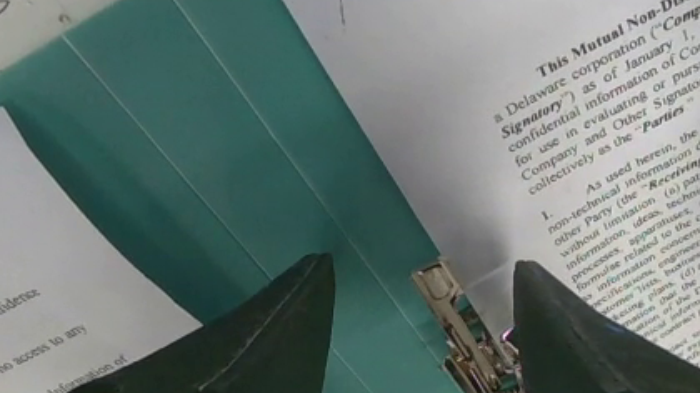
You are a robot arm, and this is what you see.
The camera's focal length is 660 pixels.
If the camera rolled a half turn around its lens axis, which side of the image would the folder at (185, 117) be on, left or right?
Right
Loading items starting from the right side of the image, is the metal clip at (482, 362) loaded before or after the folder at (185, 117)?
Before
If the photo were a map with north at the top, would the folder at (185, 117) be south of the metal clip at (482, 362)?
No
